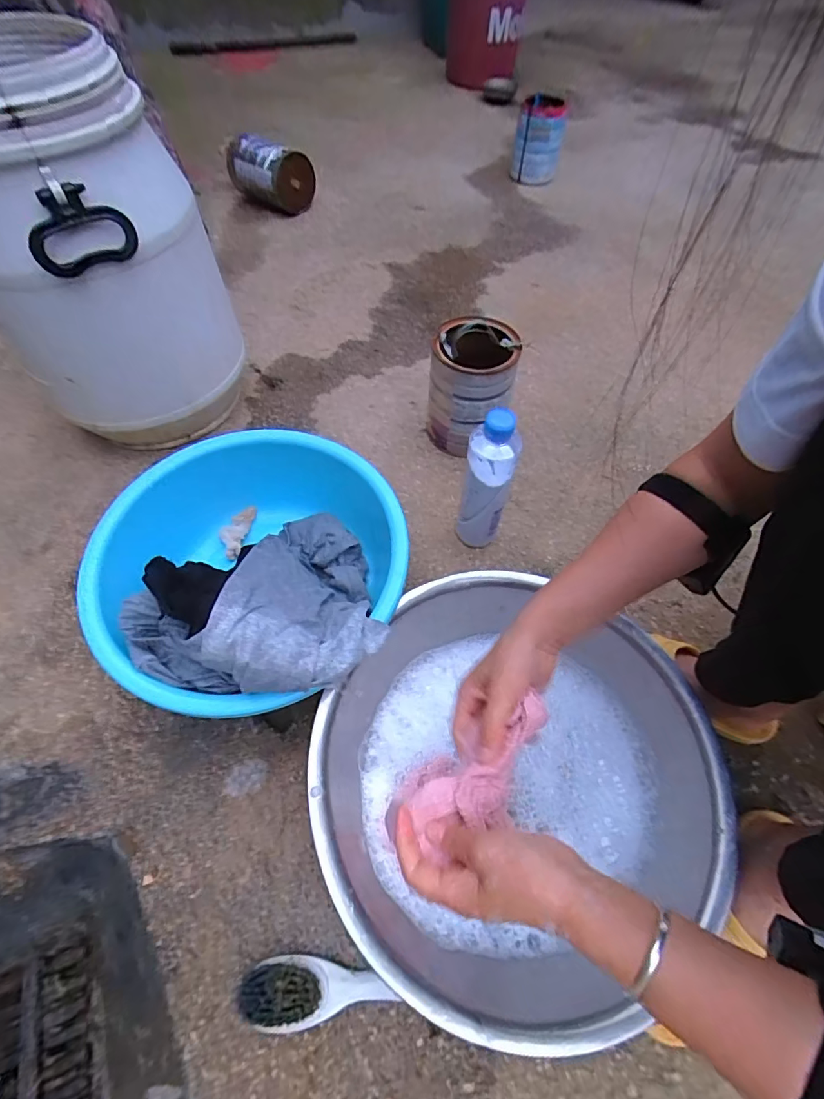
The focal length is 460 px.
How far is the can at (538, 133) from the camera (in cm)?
122.1
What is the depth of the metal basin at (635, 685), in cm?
46.7
